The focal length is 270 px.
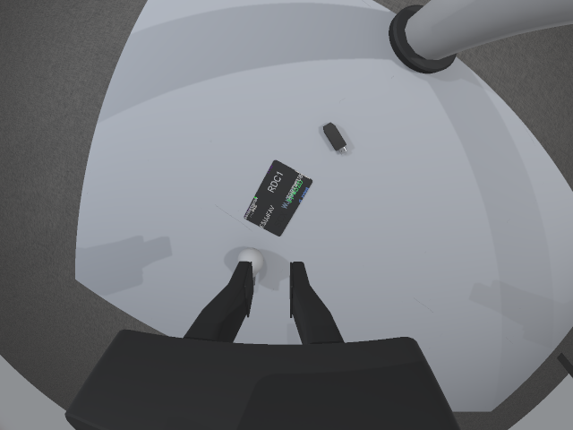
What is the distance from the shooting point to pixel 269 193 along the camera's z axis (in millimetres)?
327

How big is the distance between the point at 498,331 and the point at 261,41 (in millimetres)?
675

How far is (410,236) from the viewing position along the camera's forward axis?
340mm

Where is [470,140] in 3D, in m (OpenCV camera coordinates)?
(0.249, -0.101, 0.292)

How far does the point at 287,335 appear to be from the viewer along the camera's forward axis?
0.404 meters

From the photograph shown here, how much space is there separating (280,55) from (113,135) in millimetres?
250

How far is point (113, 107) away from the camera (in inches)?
11.61

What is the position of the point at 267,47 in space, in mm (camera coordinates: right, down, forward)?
(-23, -197, 270)

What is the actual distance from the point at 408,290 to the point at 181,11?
20.03 inches

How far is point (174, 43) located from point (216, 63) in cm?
6.8

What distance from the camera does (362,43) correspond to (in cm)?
26.3

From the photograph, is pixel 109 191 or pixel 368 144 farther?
pixel 109 191

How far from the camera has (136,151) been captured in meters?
0.316

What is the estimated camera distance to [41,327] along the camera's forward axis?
1476 mm

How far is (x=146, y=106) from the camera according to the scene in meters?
0.295

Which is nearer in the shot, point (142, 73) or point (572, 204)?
point (142, 73)

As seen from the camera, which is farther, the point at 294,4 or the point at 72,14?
the point at 72,14
